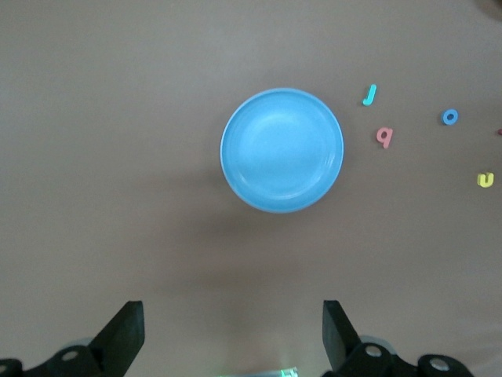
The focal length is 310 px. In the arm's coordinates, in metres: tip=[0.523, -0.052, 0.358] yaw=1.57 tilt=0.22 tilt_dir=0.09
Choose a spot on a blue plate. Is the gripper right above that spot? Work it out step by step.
Blue plate: pixel (281, 152)
Going straight down, the gripper lands at: (242, 163)
Error right in the picture ≈ 0.066 m
Error up in the picture ≈ 0.015 m
Picture right, in the arm's axes = (cos(yaw), sin(yaw)) = (cos(1.57), sin(1.57)) = (0.001, 1.000)
Picture up, in the arm's axes = (-sin(yaw), cos(yaw)) = (-1.000, 0.001)
Move = error right * picture right + error up * picture up = 0.066 * (0.001, 1.000) + 0.015 * (-1.000, 0.001) = (-0.015, 0.066) m
Goal = tip + move = (0.523, -0.052) + (-0.015, 0.066) = (0.508, 0.014) m
Length of the move = sqrt((-0.015)^2 + 0.066^2) = 0.068 m
Lined up (within 0.02 m)? 0.068 >= 0.02, so no
